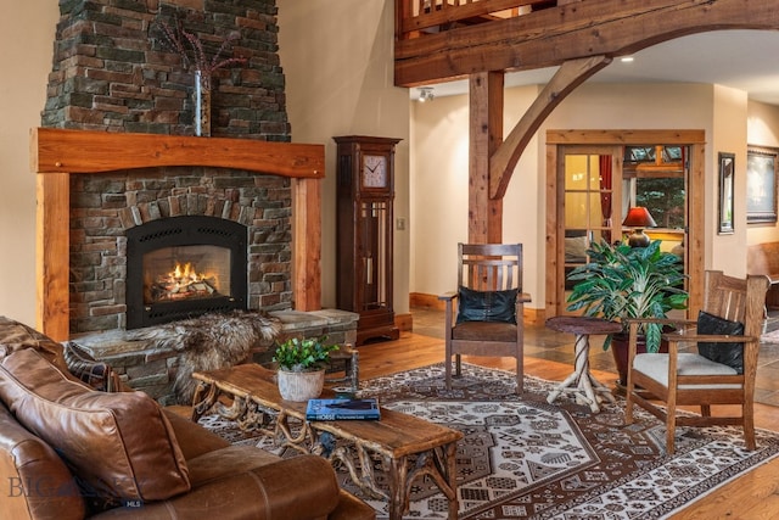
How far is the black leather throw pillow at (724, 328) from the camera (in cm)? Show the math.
Opposite edges: (701, 311), (741, 373)
Physical size ≈ 40.1 cm
Size in pixels = √((741 - 701)² + (373 - 311)²) = 74 px
Focal length ≈ 750 px
Distance = focal length × physical size / size in pixels = 750 × 40.1 / 74 = 406.4 cm
